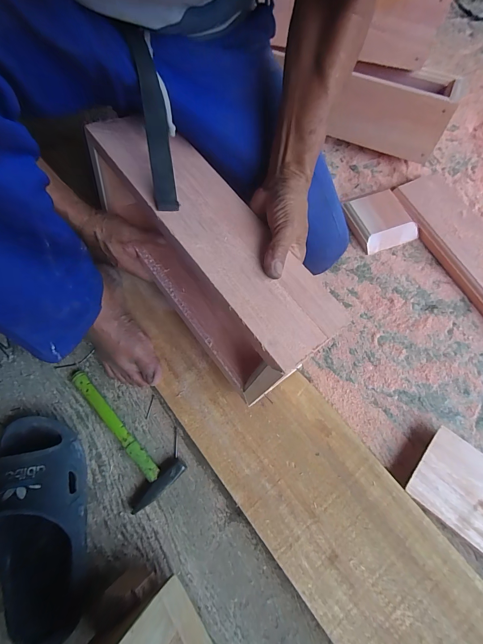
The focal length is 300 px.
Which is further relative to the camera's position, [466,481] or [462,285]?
[462,285]

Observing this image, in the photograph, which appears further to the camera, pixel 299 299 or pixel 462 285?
pixel 462 285

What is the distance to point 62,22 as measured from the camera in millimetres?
217

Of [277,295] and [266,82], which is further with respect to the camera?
[266,82]

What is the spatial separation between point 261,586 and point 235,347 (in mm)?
322

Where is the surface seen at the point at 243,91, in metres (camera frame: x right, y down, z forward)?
(0.003, -0.292, 0.382)

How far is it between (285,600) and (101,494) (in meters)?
0.29

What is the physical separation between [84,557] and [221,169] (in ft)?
1.80

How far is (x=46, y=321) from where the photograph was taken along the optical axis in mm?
332

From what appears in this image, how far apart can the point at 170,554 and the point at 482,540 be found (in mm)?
414

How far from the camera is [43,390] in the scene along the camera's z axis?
0.50 m

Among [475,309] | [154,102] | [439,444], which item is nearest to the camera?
[154,102]

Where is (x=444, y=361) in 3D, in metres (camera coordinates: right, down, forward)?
(0.338, 0.065, 0.503)

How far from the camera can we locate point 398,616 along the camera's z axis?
0.36 m

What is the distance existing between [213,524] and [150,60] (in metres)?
0.57

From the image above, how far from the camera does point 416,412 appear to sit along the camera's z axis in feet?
1.57

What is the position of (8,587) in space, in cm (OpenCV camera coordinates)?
(-29.8, 34.0, 38.6)

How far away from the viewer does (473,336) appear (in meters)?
0.52

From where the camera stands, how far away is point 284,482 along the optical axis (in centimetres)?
41.8

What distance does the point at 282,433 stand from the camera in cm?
44.1

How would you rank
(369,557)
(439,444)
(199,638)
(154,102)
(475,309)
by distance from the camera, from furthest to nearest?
(475,309), (439,444), (369,557), (199,638), (154,102)

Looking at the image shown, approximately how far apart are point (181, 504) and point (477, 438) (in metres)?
0.46

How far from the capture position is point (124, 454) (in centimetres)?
46.8
